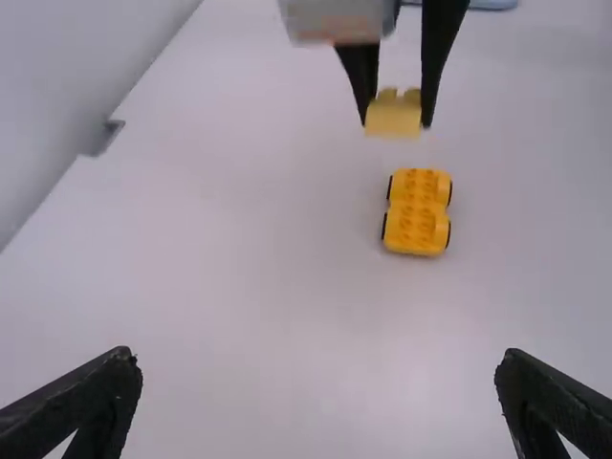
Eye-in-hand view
Check: the spot at pixel column 527, row 101 nearer than 0.2 m to camera?
no

Is the spot at pixel column 145, row 352 nearer the camera than the spot at pixel column 394, row 422, or is it the reverse? Reply in plain English.
The spot at pixel column 394, row 422, by the look of it.

Give the depth of the spot at pixel column 295, row 111 relative to the camera. Tell me briefly.
Depth: 0.478 m.

If you measured from the camera, would the spot at pixel column 101, row 347 or the spot at pixel column 49, row 247 be closer? Tell me briefly.
That's the spot at pixel column 101, row 347.

Camera-to-spot at pixel column 534, row 213 range? Tell me briefly.
Estimated at 0.368 m.

Next, the distance between the spot at pixel column 101, row 347 and the spot at pixel column 527, row 101. Tell me briefly.
About 0.536 m.

